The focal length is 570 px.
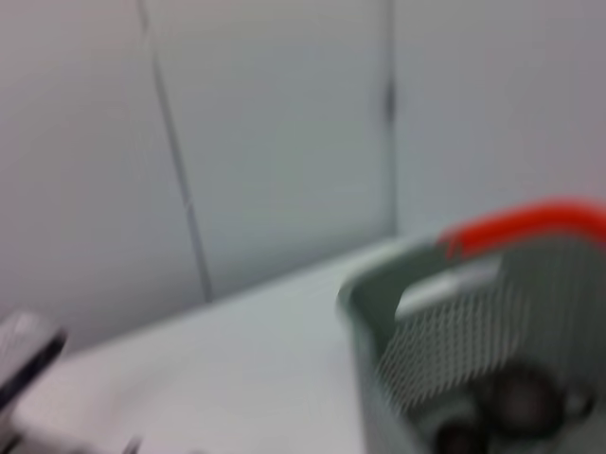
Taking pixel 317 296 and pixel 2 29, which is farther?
pixel 317 296

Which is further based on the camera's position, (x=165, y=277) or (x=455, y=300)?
(x=165, y=277)

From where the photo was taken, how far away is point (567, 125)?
0.533m

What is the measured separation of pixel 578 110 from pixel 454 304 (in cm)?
20.6

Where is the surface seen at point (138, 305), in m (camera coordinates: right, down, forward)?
(-0.249, 0.111, 0.840)

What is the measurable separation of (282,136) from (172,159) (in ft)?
0.491

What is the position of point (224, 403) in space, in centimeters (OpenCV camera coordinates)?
(-9.3, 19.2, 63.3)

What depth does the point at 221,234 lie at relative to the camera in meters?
0.825

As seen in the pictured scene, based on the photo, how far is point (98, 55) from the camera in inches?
26.42

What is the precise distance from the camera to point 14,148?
692mm

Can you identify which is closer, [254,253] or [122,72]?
[122,72]

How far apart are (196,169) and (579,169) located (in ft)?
1.528

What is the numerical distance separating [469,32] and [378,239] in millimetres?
376

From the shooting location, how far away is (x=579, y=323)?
0.557 m

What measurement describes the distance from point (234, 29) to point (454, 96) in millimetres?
275

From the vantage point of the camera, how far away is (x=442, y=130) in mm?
703

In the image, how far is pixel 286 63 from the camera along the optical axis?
0.736 m

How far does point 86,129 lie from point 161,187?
0.118 meters

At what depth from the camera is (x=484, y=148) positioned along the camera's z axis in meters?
0.644

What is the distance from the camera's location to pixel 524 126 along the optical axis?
58.2cm

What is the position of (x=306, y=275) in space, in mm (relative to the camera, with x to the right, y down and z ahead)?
(-5, 67, 824)

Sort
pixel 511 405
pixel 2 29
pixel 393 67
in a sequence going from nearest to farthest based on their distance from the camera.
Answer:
pixel 511 405
pixel 2 29
pixel 393 67

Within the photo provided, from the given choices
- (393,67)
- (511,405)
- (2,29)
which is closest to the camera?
(511,405)
